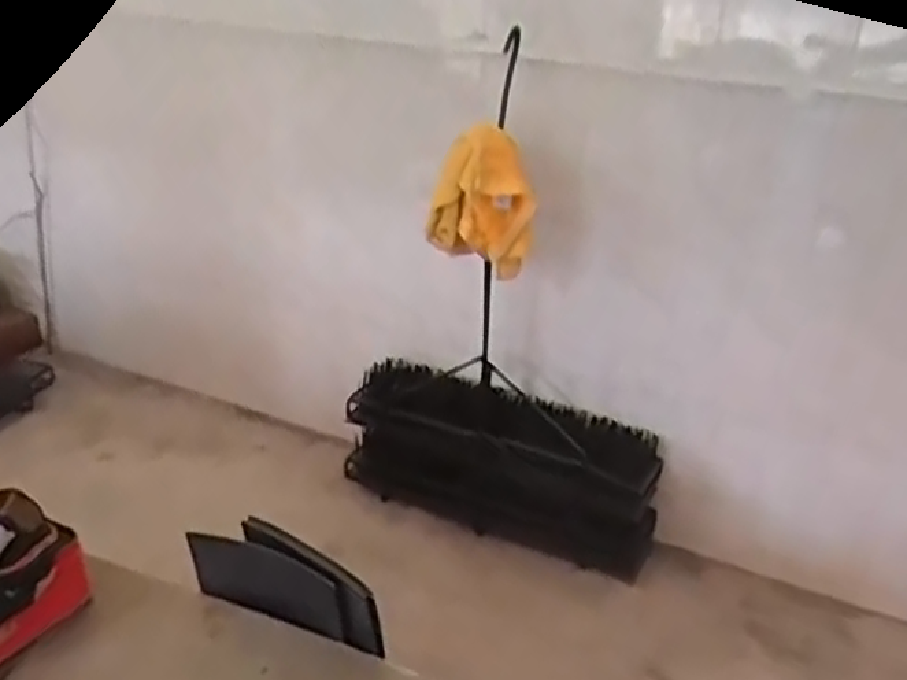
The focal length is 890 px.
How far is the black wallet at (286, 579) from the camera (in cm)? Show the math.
Opposite edges: (187, 541), (378, 611)
Real size ≈ 16.2 cm
Size in the image = √((378 - 187)² + (611 - 541)²) = 203 px
Depth = focal length · real size / size in the image = 890 · 16.2 / 203 = 71.0 cm
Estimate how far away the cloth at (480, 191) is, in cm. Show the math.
Opposite edges: (496, 126), (497, 277)
Real size ≈ 22.2 cm
Size in the image = √((497 - 496)² + (277 - 126)²) = 151 px
Depth = focal length · real size / size in the image = 890 · 22.2 / 151 = 130.8 cm
